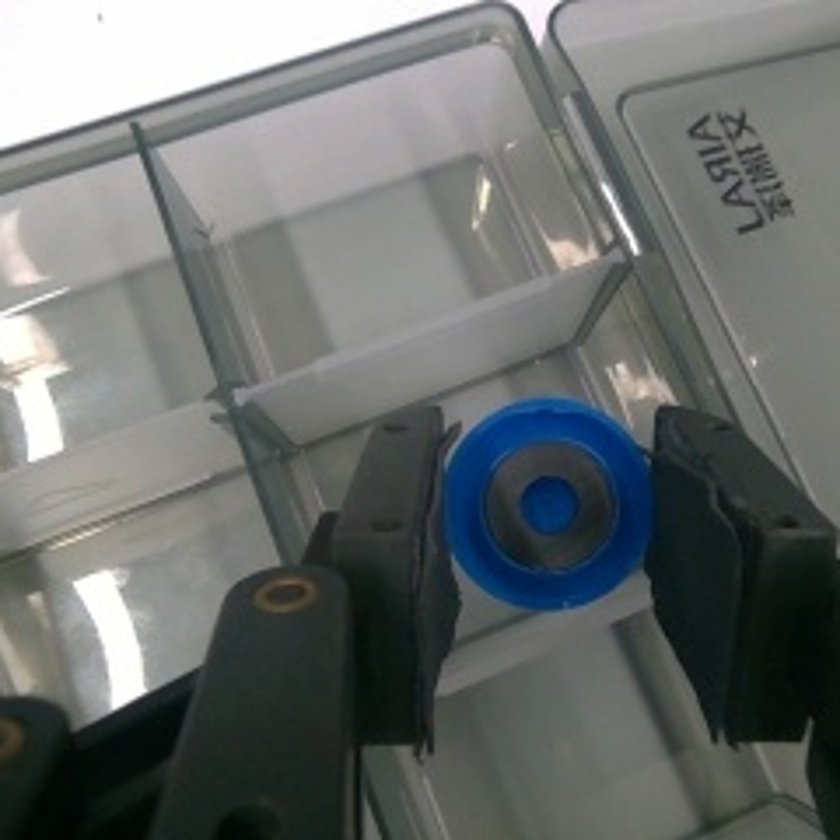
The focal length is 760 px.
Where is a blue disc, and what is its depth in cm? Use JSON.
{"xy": [547, 463], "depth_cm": 8.7}
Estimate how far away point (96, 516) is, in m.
0.139
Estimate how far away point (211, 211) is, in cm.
14.8
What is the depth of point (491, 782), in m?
0.140
